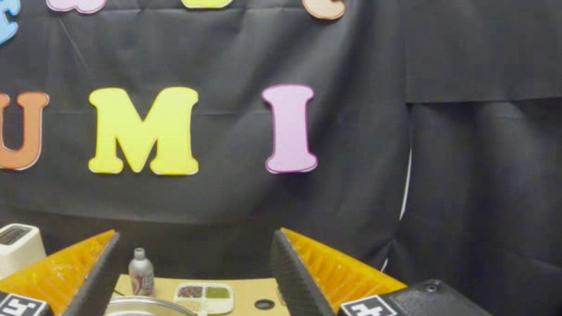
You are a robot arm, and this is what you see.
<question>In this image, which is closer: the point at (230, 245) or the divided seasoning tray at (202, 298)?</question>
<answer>The divided seasoning tray at (202, 298).</answer>
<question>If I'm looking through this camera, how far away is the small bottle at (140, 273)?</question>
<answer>About 0.638 meters.</answer>
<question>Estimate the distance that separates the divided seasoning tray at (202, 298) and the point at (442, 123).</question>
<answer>About 0.901 meters.</answer>
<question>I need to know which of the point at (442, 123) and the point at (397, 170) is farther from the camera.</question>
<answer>The point at (397, 170).</answer>
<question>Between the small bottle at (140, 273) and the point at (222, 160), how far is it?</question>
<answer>About 0.451 meters.</answer>
